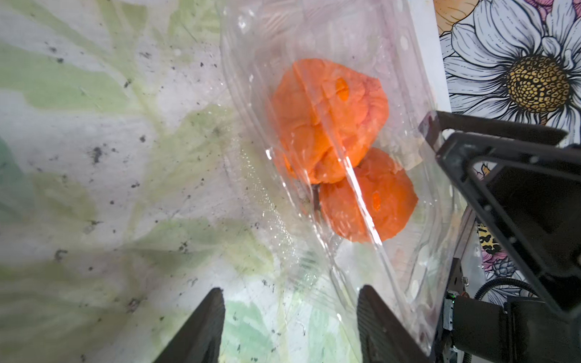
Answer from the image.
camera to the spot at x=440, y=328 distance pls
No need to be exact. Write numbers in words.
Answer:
three hundred twenty-six millimetres
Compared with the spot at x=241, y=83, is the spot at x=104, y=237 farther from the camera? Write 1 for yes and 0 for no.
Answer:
0
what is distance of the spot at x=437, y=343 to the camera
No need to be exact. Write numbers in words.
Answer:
three hundred fourteen millimetres
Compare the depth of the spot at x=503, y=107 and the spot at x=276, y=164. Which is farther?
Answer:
the spot at x=503, y=107
